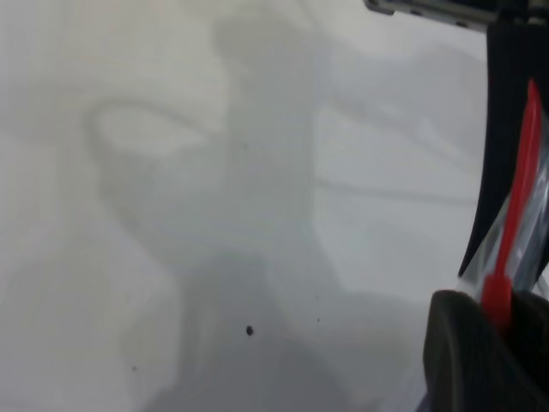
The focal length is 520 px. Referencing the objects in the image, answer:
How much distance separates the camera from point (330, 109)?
12.39 inches

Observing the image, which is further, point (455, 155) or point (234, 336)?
point (455, 155)

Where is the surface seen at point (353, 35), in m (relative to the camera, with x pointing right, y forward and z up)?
(0.049, 0.355, 0.119)

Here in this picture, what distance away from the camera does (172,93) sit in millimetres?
258

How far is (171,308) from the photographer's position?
0.216 metres

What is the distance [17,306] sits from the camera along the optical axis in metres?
0.186

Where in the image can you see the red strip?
[510, 232]

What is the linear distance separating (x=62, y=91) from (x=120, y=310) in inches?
3.87

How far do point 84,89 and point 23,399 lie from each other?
13.0 centimetres

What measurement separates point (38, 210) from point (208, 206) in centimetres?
7.2

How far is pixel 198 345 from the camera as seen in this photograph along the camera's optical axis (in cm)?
21.6

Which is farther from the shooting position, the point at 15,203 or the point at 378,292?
the point at 378,292

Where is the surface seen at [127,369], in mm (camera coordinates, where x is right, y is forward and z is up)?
(-57, 199, -59)

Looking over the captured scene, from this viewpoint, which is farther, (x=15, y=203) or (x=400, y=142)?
(x=400, y=142)

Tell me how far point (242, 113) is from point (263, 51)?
0.051 meters

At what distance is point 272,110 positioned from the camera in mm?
288

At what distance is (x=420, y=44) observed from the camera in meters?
0.394

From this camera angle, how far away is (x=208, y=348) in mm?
218
